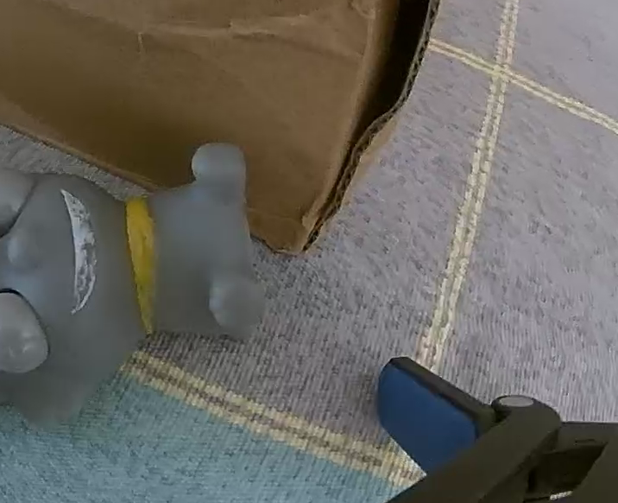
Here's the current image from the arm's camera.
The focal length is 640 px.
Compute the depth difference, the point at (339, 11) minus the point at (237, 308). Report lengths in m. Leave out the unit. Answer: -0.028
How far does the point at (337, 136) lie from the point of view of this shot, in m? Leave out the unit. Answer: 0.127
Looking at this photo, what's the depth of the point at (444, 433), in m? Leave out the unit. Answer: 0.110
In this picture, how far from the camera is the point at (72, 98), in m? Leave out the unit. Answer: 0.142
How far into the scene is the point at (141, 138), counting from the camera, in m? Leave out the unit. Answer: 0.147
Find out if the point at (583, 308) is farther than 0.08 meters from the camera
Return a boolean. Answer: true
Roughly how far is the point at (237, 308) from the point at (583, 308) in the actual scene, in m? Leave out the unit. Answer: 0.111
